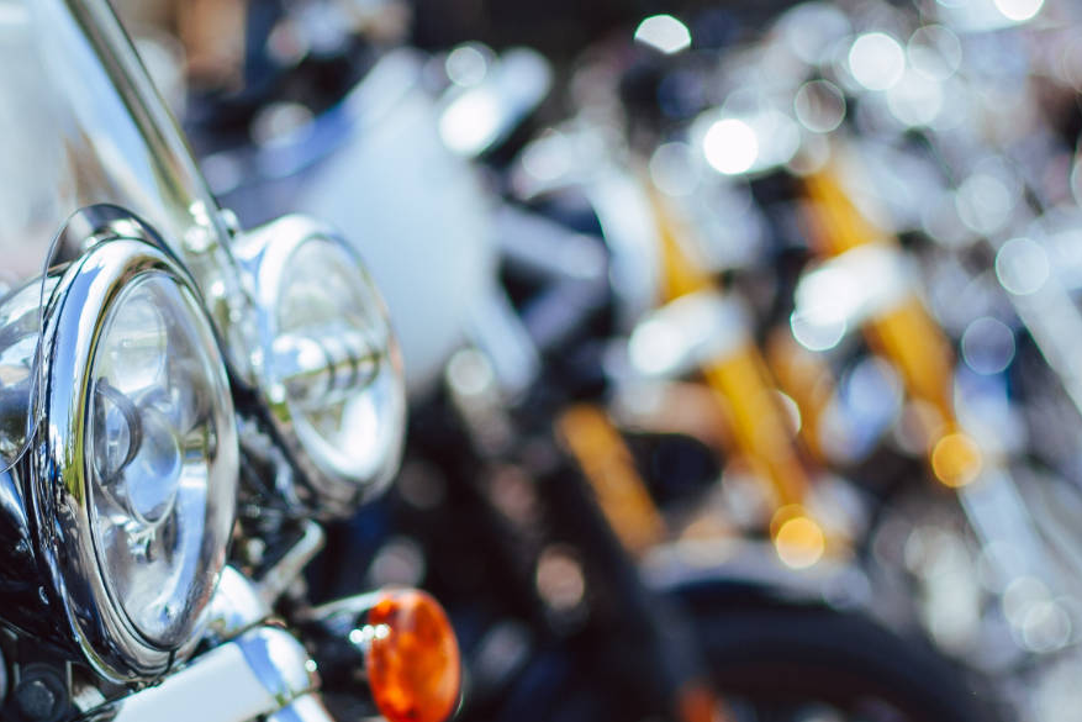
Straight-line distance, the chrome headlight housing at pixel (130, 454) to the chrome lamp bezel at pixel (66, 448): 6.6 cm.
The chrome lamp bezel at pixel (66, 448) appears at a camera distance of 108.4 cm.
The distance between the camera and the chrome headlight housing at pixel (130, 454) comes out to 114.6 cm.
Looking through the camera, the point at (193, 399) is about 118.2 cm away.
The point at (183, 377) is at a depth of 117.6 cm.
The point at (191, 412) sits 118.0 cm from the camera.
